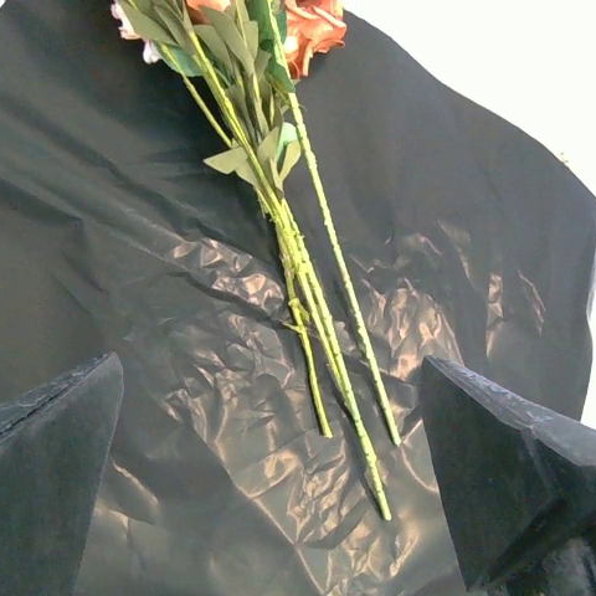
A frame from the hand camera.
Q: In this wrist-cam shot, is the black paper at 44,242 right of the fingers?
A: Nope.
Q: What's the approach distance from the fingertips to the black paper at 44,242 (m)?
A: 0.140
